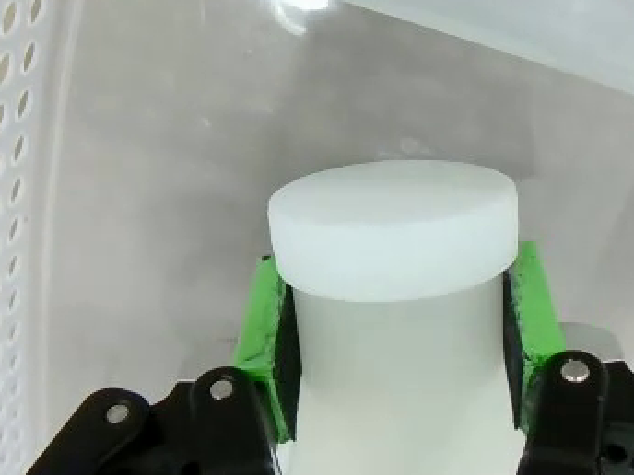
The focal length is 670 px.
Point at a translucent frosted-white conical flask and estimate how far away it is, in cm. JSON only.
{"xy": [395, 218], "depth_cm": 12.3}
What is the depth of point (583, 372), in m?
0.100
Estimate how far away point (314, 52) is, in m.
0.153
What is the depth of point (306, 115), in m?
0.158
